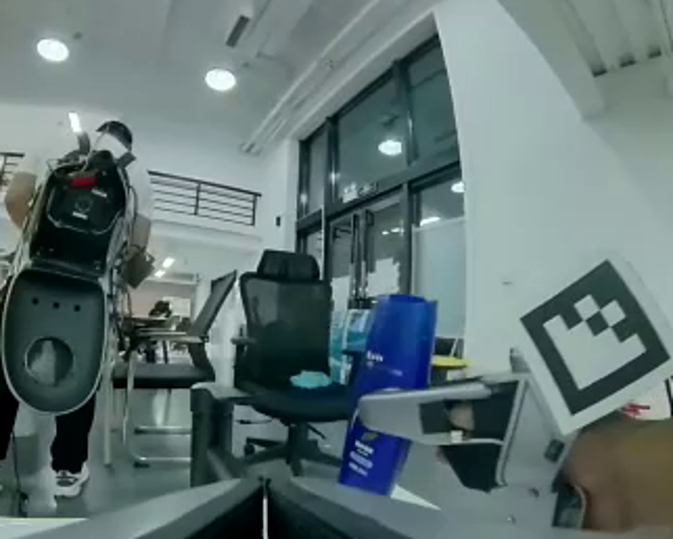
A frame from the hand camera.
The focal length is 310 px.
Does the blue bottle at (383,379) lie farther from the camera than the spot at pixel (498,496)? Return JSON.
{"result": false}
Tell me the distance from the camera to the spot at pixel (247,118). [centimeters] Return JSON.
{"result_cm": 614}
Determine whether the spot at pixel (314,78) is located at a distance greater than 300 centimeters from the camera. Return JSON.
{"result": true}
